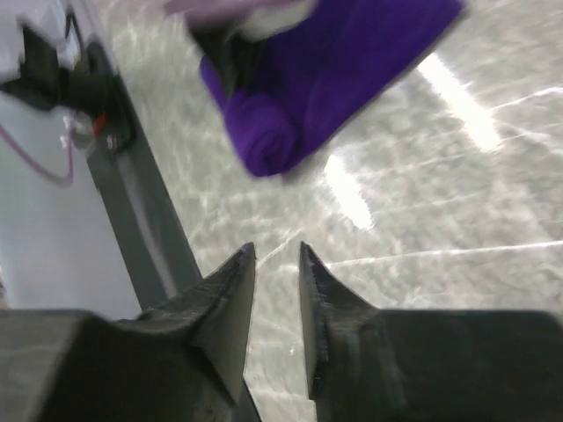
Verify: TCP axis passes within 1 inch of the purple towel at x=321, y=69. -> Nope
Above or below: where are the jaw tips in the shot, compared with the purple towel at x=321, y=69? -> Below
